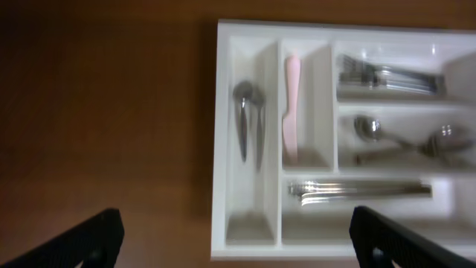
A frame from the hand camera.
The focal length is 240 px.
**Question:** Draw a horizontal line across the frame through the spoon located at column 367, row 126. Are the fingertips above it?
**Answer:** Nope

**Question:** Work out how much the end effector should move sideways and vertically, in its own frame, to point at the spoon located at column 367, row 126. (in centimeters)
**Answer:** Right 20.8 centimeters, down 8.7 centimeters

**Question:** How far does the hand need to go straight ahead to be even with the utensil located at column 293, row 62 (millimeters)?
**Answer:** ~345 millimeters

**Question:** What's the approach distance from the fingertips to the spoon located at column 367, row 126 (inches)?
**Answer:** ~11.2 inches

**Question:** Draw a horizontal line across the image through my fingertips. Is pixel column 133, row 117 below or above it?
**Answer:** Above

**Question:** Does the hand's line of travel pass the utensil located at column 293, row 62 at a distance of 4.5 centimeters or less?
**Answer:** Nope

